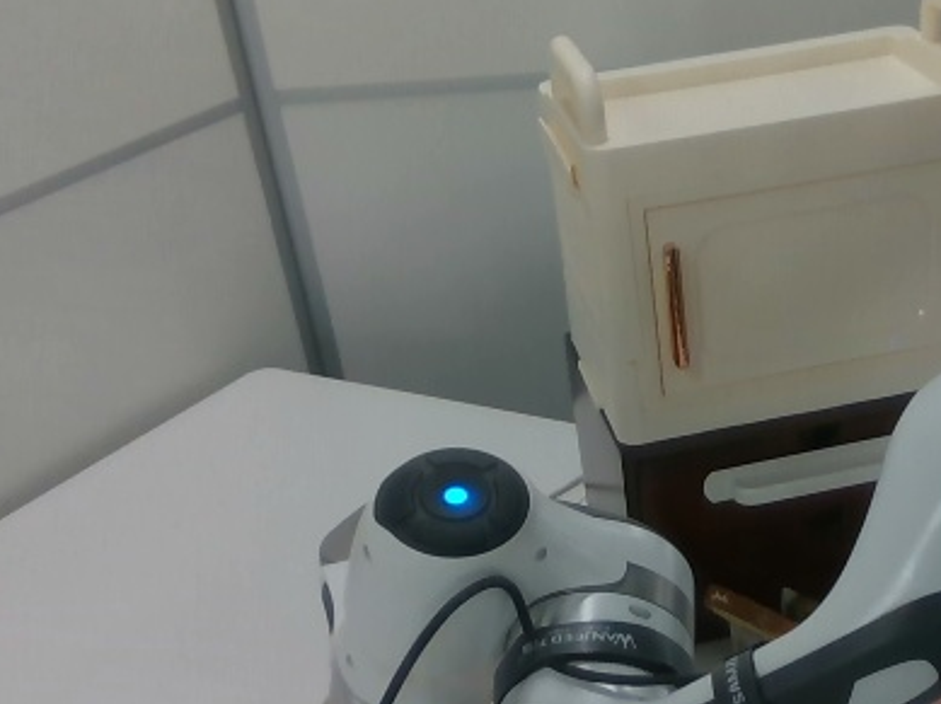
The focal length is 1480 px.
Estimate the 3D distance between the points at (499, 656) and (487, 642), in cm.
3.7
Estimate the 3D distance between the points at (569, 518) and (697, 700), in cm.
12.1
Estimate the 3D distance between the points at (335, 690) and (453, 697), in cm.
7.2
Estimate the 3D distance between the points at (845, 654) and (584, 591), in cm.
15.3
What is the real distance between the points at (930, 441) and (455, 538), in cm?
21.5
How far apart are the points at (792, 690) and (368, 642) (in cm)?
21.8
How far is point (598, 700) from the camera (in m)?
0.669
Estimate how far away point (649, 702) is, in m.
0.664
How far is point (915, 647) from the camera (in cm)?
61.2
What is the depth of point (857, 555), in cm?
63.1
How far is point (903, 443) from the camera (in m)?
0.636
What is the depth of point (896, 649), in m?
0.613
